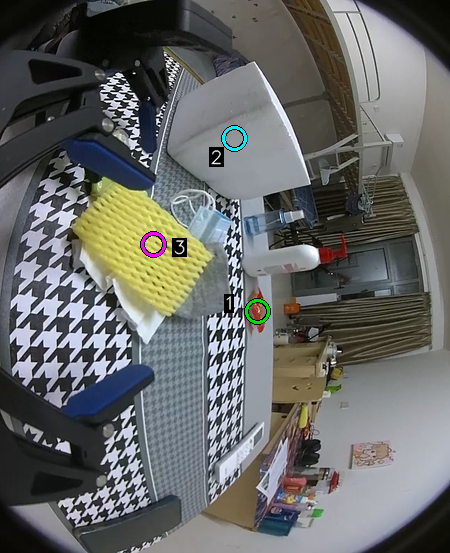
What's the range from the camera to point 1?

38.3 centimetres

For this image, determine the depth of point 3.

16.6 centimetres

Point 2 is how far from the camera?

22.1 centimetres

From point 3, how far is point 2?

17.1 centimetres

